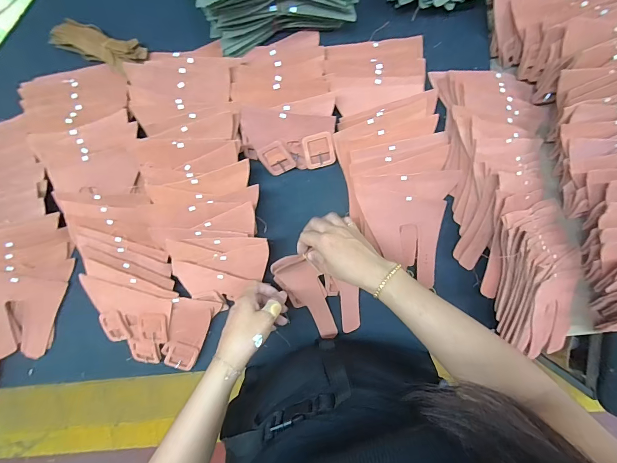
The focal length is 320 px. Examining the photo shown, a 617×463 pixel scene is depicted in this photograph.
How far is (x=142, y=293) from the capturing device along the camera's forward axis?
513mm

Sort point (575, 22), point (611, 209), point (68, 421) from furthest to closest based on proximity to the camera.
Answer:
point (68, 421)
point (611, 209)
point (575, 22)

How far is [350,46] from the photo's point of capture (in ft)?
1.616

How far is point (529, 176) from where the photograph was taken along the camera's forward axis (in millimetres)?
486

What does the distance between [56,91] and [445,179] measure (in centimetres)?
62.8

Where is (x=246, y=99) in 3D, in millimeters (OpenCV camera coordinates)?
(-89, -189, 461)

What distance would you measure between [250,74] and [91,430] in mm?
1646

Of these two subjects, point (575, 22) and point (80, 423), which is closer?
point (575, 22)

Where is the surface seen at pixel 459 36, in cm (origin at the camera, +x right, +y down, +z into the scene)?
(23.6, -30.3, 49.9)

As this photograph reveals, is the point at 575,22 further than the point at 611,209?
No

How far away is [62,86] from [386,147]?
52.0 cm

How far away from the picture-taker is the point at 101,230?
503 millimetres

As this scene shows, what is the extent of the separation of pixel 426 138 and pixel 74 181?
21.49 inches

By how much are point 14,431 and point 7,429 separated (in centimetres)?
3.0

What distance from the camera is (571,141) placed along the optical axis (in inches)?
18.56

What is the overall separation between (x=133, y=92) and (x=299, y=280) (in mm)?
379

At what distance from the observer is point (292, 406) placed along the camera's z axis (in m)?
0.384

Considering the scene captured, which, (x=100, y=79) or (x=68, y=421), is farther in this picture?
(x=68, y=421)

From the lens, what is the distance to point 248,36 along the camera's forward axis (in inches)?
18.55

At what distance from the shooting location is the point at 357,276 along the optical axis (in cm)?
40.7

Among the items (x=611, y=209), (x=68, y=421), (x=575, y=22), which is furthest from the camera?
(x=68, y=421)

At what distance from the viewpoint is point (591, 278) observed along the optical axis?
529mm

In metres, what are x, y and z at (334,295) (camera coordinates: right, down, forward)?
(0.043, 0.106, 0.527)
